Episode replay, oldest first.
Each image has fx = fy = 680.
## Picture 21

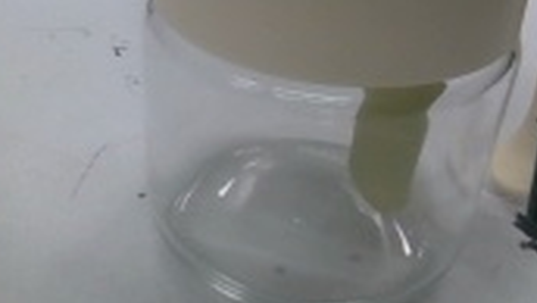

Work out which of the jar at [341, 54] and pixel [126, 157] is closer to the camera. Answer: the jar at [341, 54]
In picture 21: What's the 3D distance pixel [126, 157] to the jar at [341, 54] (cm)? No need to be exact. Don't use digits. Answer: eleven centimetres
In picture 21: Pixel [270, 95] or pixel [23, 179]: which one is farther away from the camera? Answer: pixel [23, 179]
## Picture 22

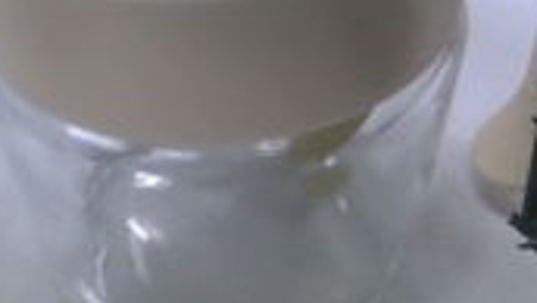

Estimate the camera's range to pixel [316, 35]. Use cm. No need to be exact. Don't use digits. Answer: eight centimetres
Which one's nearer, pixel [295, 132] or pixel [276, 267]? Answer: pixel [295, 132]
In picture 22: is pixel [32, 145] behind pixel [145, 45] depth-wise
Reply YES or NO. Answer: YES
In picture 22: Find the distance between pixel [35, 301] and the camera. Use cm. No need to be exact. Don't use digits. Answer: fifteen centimetres
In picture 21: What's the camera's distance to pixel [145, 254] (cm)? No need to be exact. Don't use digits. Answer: eighteen centimetres
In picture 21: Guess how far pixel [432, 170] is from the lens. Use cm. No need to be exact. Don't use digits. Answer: fifteen centimetres
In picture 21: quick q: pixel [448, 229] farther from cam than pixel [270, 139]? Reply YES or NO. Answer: YES
